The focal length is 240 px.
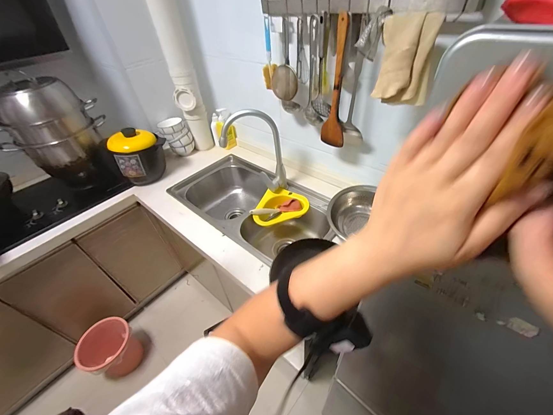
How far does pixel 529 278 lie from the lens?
0.15 meters

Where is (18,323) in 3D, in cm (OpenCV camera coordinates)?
(-112.0, 50.4, 106.5)

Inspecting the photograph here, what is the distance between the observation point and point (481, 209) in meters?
0.16

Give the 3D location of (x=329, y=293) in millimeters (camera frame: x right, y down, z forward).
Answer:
(50, 81, 228)

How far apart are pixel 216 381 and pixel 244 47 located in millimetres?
1398

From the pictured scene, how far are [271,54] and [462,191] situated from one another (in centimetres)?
88.2

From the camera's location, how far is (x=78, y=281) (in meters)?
1.19

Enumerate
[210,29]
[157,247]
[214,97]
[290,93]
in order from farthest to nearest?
[157,247], [214,97], [210,29], [290,93]

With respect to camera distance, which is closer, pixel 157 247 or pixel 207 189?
pixel 207 189

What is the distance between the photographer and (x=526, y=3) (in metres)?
0.20

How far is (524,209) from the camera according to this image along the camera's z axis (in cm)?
15.2

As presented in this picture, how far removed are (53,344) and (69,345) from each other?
8.8 centimetres

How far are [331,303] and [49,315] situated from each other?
5.012ft

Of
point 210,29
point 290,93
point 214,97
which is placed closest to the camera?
point 290,93

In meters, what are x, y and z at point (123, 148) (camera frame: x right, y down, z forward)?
(-0.663, -0.253, 1.060)

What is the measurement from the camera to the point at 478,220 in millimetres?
162

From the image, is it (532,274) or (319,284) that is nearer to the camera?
(532,274)

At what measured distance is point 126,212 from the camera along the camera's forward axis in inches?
45.37

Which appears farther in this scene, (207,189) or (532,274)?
(207,189)

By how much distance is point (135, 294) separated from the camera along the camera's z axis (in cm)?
146.5

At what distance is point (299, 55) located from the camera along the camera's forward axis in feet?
2.57

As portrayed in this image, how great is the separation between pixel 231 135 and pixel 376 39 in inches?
35.35
